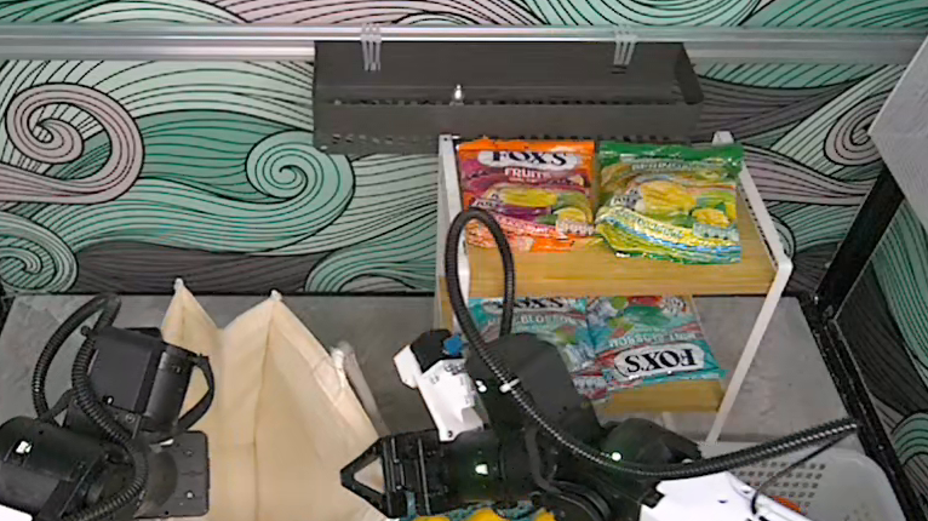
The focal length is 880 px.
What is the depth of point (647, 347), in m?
0.924
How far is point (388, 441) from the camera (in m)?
0.691
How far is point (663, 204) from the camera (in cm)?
78.9
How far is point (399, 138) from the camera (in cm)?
105.7
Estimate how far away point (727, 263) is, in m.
0.773
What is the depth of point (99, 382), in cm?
56.0
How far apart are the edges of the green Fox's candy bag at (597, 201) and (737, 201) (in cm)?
12.1
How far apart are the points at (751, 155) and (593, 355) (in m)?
0.408
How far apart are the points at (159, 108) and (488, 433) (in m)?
0.613
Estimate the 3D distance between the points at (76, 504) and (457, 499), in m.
0.319
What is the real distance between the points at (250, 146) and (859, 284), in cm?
85.0
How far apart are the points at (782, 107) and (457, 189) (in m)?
0.484
